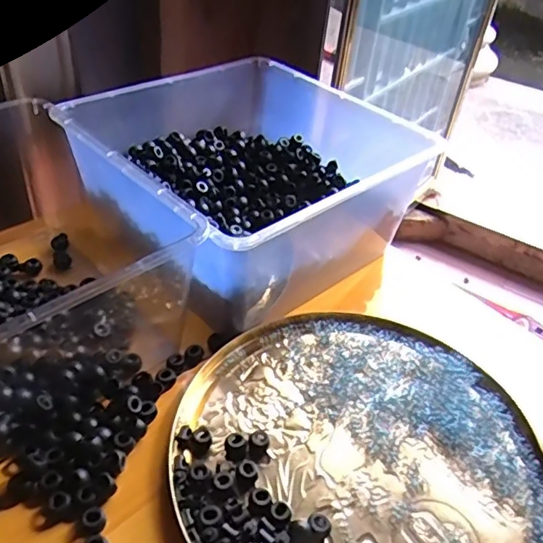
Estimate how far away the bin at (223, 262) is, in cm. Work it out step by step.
Opposite edges: (71, 149), (445, 149)
Actual span ≈ 41.3 cm
Apparent span = 445 − 71 = 374 px
Focal length ≈ 560 px
Distance = focal length × actual span / apparent span = 560 × 41.3 / 374 = 61.8 cm
